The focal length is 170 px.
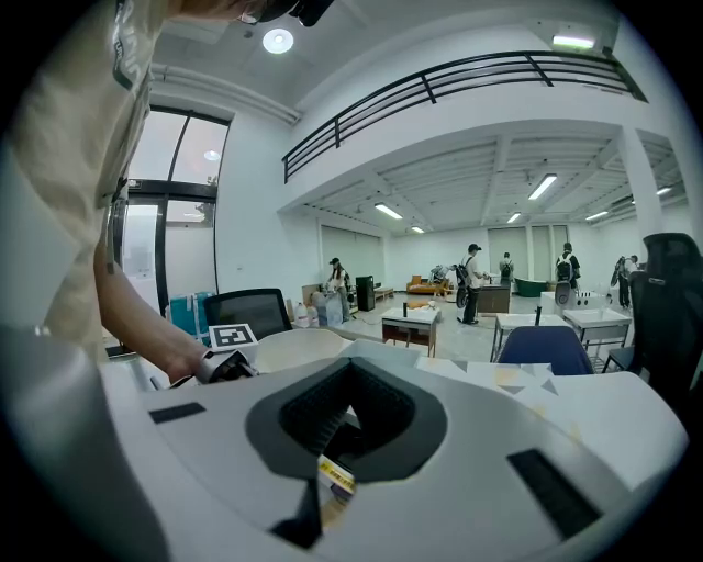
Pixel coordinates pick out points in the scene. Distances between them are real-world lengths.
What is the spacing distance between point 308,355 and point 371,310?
14.381 ft

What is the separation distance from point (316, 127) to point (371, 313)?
4567 millimetres

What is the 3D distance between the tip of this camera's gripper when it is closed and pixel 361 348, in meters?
0.294

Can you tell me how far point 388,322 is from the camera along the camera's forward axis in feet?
6.146

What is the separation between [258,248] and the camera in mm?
2905

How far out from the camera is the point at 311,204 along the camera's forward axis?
3634 millimetres

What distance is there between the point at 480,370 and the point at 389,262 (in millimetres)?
6098

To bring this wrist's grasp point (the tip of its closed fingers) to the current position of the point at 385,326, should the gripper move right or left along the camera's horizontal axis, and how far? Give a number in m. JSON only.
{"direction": "right", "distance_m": 0.417}

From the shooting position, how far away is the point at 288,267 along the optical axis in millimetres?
3394

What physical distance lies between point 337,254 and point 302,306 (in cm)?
187.2

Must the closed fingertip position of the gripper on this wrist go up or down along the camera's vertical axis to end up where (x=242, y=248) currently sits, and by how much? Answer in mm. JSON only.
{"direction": "up", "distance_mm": 535}

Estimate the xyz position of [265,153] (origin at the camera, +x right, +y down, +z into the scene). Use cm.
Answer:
(-183.6, -261.5, 282.6)

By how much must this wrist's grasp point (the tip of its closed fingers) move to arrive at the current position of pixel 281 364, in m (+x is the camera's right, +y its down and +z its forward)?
(-0.231, 0.256, 0.396)

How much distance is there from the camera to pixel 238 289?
264.6cm

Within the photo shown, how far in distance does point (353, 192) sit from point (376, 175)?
78.8 centimetres

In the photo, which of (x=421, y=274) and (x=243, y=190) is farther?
(x=421, y=274)

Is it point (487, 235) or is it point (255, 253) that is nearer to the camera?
point (255, 253)

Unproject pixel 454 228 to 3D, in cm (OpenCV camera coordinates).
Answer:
(355.3, -159.5, 505.2)

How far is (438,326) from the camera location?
3100mm

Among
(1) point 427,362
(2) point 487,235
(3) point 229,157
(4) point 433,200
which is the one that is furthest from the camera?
(2) point 487,235

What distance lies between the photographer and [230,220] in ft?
8.160

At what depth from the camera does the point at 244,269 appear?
2718 millimetres

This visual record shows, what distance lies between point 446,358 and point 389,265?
465.3 cm

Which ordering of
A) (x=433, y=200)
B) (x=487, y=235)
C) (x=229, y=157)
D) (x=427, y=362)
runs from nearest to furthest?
(x=427, y=362)
(x=229, y=157)
(x=433, y=200)
(x=487, y=235)

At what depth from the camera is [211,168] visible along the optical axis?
2.208m

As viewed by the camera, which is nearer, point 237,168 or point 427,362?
point 427,362

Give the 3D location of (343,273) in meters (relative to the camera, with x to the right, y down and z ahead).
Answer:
(-0.192, -0.030, 4.027)
